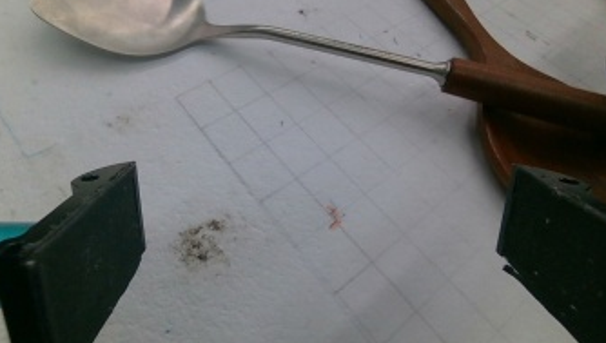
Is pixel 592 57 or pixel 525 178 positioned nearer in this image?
pixel 525 178

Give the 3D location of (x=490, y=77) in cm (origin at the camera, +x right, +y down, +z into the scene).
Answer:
(8.6, -4.4, 18.5)

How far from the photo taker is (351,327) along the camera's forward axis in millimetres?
146

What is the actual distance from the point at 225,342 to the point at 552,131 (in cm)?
17.9

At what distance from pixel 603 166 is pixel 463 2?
12.0cm

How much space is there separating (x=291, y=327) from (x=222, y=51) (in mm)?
147

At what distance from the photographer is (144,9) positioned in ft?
0.692

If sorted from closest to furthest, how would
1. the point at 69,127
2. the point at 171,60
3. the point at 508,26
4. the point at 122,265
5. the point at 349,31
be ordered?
1. the point at 122,265
2. the point at 69,127
3. the point at 171,60
4. the point at 349,31
5. the point at 508,26

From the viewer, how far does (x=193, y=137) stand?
0.595 ft

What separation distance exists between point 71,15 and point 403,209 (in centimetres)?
19.7

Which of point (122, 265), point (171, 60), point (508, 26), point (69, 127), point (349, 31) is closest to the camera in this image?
point (122, 265)

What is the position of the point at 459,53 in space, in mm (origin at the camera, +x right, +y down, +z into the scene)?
(93, -70, 236)

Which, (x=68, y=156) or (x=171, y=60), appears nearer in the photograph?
(x=68, y=156)

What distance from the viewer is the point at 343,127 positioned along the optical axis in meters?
0.195

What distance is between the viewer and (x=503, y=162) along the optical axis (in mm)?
181

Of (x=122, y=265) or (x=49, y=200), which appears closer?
(x=122, y=265)

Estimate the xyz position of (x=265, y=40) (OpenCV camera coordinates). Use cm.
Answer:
(-2.1, -7.5, 22.2)

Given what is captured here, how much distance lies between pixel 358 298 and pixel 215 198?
0.070 meters

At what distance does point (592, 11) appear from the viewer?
27.8cm

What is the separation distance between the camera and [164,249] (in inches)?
5.97

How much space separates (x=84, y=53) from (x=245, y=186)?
118 mm

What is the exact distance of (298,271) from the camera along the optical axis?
0.508ft

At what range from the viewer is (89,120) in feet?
0.587
